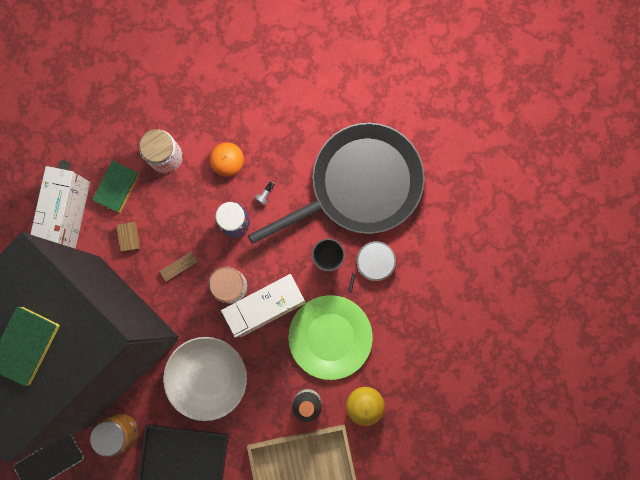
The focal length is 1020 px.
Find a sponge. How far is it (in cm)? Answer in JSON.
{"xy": [115, 186], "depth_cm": 221.4}
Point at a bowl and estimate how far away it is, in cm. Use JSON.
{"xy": [205, 378], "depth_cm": 220.2}
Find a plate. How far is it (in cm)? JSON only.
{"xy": [330, 337], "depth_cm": 220.9}
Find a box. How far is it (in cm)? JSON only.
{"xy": [263, 306], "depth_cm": 201.0}
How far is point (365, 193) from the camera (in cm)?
223.6
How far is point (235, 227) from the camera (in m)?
2.089
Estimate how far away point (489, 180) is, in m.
2.242
